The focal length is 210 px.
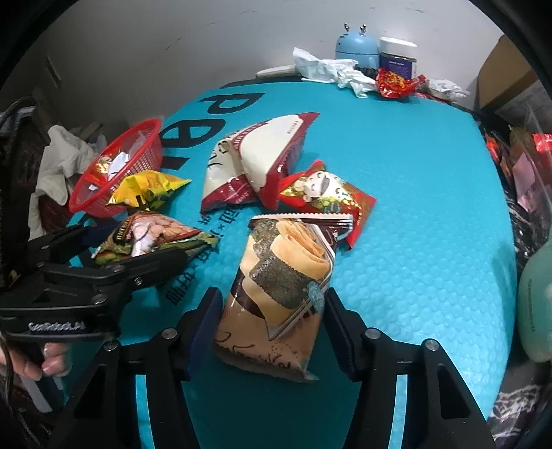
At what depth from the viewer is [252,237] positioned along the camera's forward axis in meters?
0.122

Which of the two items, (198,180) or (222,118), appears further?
(222,118)

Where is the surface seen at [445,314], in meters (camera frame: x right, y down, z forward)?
(0.108, 0.048, 0.092)

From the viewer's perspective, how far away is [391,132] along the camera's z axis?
0.191 metres

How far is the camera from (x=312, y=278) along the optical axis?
0.353 ft

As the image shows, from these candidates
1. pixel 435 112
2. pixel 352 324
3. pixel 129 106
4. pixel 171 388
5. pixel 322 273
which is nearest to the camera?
pixel 171 388

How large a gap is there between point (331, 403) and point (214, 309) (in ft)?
0.276

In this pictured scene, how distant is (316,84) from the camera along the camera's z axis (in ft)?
0.986

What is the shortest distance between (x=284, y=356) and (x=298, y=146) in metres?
0.139

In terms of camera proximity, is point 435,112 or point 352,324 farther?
point 435,112

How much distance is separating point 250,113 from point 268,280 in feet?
0.908

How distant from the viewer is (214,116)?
31.4 cm

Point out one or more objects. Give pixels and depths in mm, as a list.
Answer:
- brown seaweed-roll bag [283,283]: 106 mm
- red cartoon packet [324,194]: 125 mm

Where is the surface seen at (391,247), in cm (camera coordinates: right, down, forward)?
(8.1, 0.8, 12.8)

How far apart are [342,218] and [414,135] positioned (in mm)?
169

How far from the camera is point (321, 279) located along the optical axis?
108mm

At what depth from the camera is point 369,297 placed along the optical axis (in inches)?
4.54

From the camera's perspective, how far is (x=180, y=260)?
0.123 m
